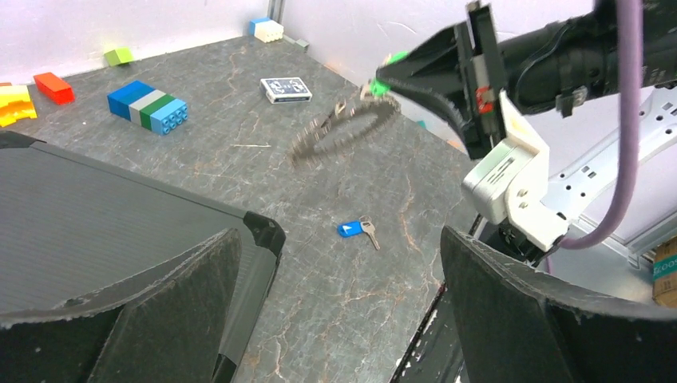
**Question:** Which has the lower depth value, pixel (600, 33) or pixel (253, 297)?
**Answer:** Pixel (600, 33).

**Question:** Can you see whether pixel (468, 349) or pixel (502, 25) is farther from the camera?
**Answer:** Pixel (502, 25).

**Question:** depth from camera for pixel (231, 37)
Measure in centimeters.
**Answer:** 84cm.

